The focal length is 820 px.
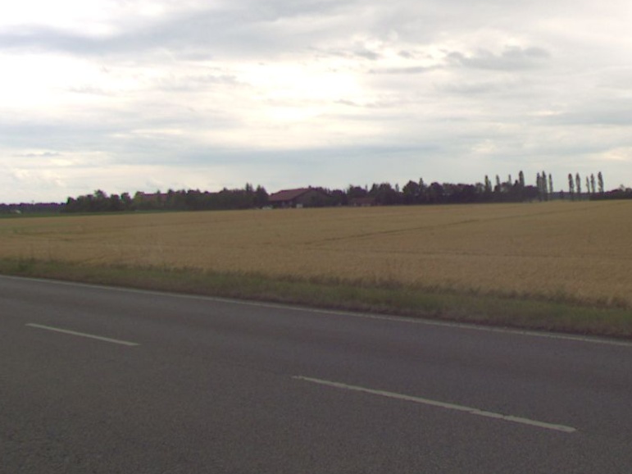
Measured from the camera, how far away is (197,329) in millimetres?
11362

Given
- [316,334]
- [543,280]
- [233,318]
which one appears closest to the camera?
[316,334]

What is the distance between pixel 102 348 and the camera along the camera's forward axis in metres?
9.96

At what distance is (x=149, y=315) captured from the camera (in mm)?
13392

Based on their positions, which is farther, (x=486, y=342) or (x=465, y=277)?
(x=465, y=277)

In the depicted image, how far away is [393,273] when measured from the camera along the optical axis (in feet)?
64.8

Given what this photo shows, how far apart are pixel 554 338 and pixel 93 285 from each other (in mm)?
12909

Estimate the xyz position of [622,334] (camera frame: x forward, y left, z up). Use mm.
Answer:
(9735, -3763, -1161)

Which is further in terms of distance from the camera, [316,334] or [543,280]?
[543,280]

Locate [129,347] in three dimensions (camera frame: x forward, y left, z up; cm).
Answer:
(999, 217, -126)

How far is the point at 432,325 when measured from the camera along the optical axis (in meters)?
11.3

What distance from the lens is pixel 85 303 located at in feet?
51.9

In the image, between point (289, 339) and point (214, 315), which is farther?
point (214, 315)

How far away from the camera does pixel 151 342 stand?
10.3m

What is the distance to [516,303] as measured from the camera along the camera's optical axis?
1308 centimetres

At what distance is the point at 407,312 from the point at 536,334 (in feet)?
8.54

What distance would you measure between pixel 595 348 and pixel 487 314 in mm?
2614

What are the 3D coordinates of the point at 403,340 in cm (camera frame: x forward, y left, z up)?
(985, -107, -121)

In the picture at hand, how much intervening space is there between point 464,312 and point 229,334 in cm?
346

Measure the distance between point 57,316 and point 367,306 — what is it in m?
4.89

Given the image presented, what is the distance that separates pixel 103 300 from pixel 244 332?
6.11 metres

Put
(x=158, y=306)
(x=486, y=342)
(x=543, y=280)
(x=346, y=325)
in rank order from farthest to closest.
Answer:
1. (x=543, y=280)
2. (x=158, y=306)
3. (x=346, y=325)
4. (x=486, y=342)

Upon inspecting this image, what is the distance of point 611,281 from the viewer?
16.6 m
